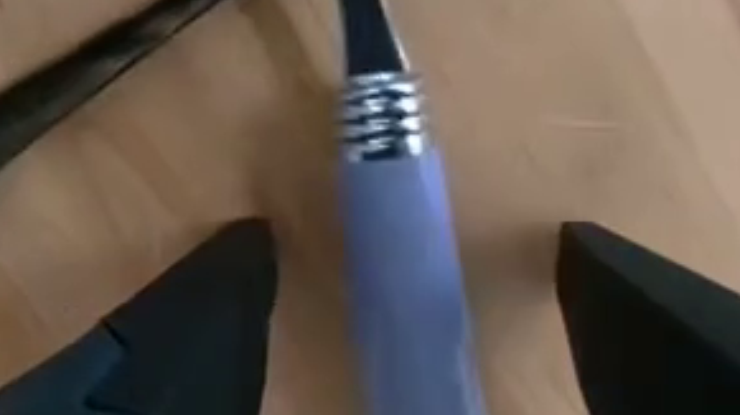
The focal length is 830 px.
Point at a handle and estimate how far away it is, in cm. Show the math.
Location: (408, 304)
Endpoints: (362, 372), (470, 356)
Apparent size = √((470 − 362)² + (372 − 356)²) = 109 px
Real size ≈ 1.4 cm
Depth = focal length × real size / apparent size = 830 × 1.4 / 109 = 10.7 cm
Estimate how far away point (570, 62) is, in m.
0.103
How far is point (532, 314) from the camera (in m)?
0.109
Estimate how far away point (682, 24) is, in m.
0.102
